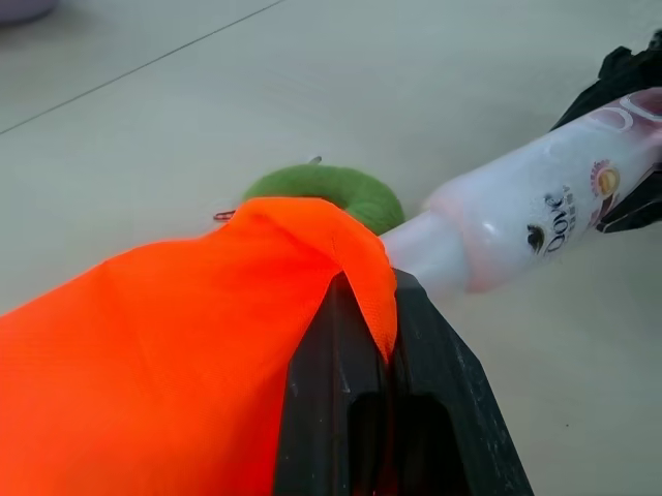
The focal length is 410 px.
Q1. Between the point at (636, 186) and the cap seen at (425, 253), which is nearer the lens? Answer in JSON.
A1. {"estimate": "cap seen at (425, 253)"}

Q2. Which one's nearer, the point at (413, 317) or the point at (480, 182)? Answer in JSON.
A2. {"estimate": "point at (413, 317)"}

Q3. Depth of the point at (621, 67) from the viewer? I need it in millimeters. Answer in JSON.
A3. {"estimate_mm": 179}

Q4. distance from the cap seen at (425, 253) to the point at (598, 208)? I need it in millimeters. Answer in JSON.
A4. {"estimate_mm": 70}

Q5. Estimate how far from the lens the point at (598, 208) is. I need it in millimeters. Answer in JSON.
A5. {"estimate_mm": 137}

